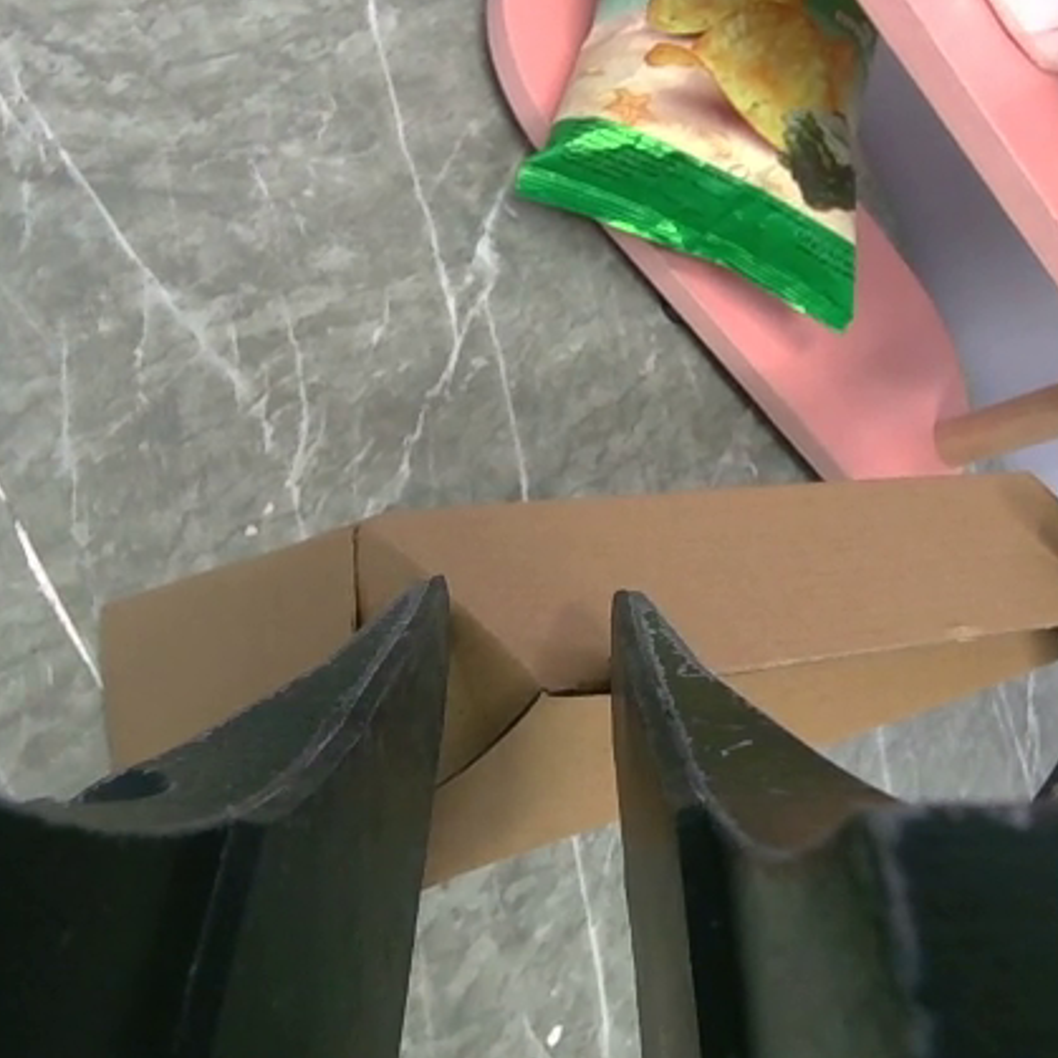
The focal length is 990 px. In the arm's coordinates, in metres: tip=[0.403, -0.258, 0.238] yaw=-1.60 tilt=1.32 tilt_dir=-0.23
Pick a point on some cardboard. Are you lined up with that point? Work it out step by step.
Cardboard: pixel (859, 604)
Spot straight below the gripper: (480, 624)
Offset right in the image ≈ 0.101 m
Offset up in the image ≈ 0.021 m
Image right, in the arm's axes = (cos(yaw), sin(yaw)) = (cos(-1.60), sin(-1.60)) = (-0.029, -1.000)
Image up, in the arm's axes = (-sin(yaw), cos(yaw)) = (1.000, -0.029)
Move = offset right · image right + offset up · image up = 0.101 · (-0.029, -1.000) + 0.021 · (1.000, -0.029) = (0.018, -0.102) m
Goal = tip + move = (0.403, -0.258) + (0.018, -0.102) = (0.421, -0.360) m
Distance to move = √(0.018² + (-0.102)²) = 0.104 m
Lined up (within 0.02 m)? 0.104 ≥ 0.02, so no
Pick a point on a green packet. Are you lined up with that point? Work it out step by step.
Green packet: pixel (703, 137)
Spot straight below the gripper: (480, 624)
Offset right in the image ≈ 0.171 m
Offset up in the image ≈ 0.265 m
Image right, in the arm's axes = (cos(yaw), sin(yaw)) = (cos(-1.60), sin(-1.60)) = (-0.029, -1.000)
Image up, in the arm's axes = (-sin(yaw), cos(yaw)) = (1.000, -0.029)
Move = offset right · image right + offset up · image up = 0.171 · (-0.029, -1.000) + 0.265 · (1.000, -0.029) = (0.260, -0.179) m
Goal = tip + move = (0.403, -0.258) + (0.260, -0.179) = (0.663, -0.437) m
Distance to move = √(0.260² + (-0.179)²) = 0.316 m
Lined up (within 0.02 m)? 0.316 ≥ 0.02, so no
